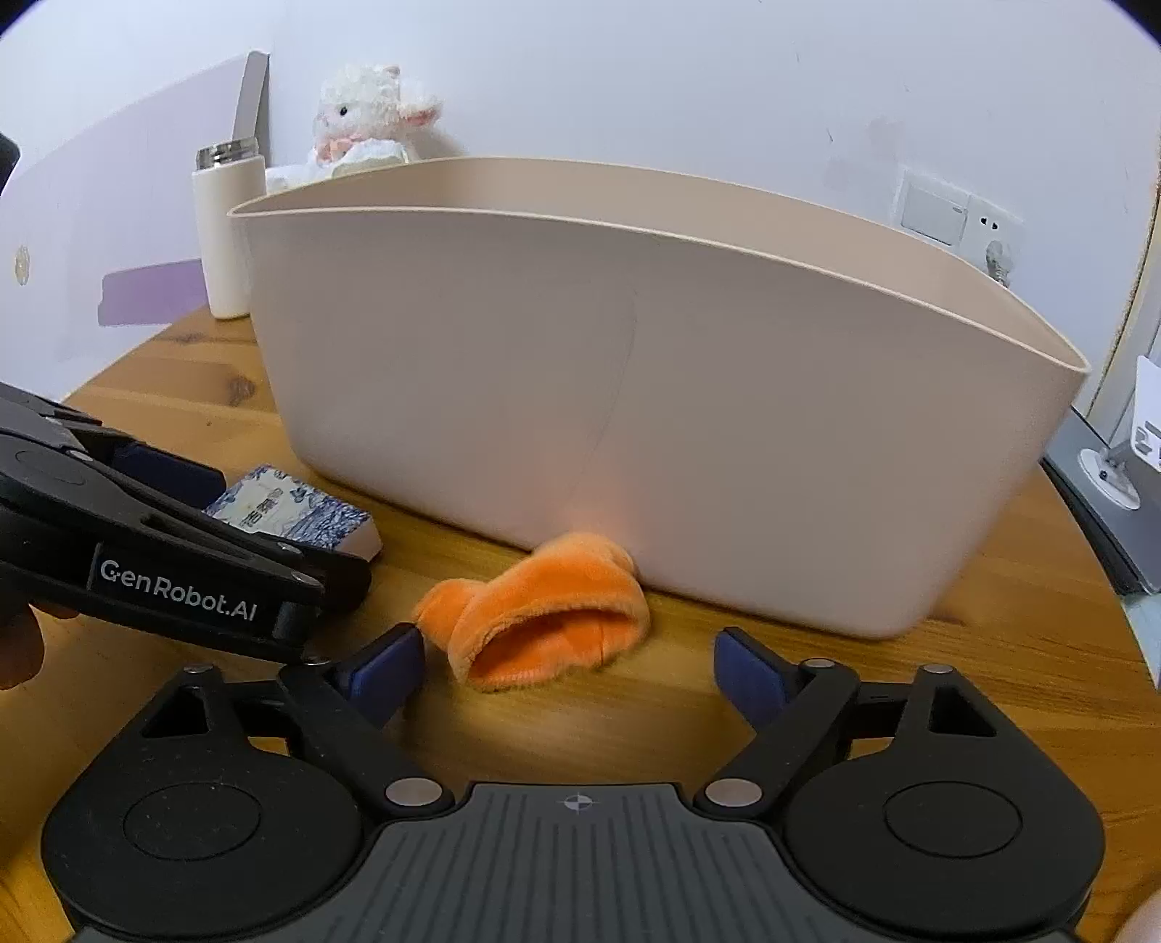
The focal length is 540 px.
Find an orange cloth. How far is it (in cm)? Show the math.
Position in the image: (546, 623)
Edges: (446, 652), (635, 579)
Span in the image = sqrt((635 - 446)^2 + (652 - 579)^2) = 203 px
True span: about 5.6 cm
Distance from the camera = focal length * true span / span in the image = 540 * 5.6 / 203 = 14.9 cm
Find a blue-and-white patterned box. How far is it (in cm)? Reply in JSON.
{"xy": [268, 502], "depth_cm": 17.9}
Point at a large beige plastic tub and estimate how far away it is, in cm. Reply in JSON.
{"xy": [784, 397], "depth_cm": 11.5}
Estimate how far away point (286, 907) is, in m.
0.035
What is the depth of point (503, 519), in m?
0.173
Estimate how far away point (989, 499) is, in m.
0.115
